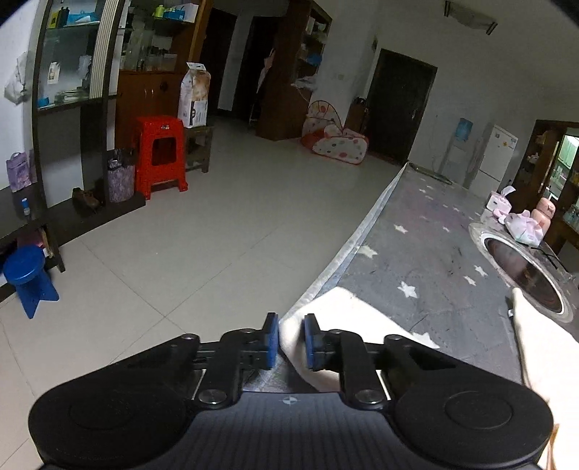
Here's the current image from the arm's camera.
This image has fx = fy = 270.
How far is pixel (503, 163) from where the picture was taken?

About 313.2 cm.

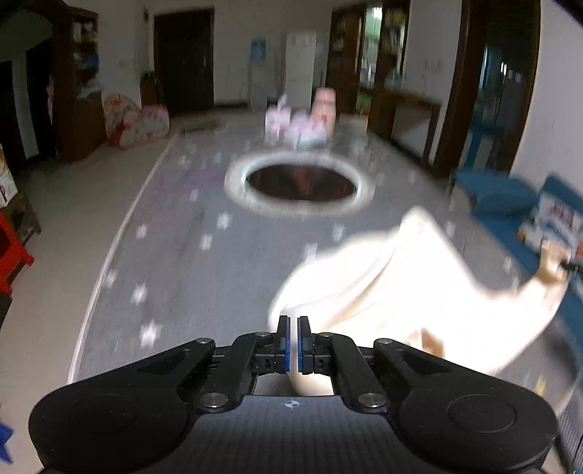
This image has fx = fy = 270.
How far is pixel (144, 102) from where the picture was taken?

About 319.5 cm.

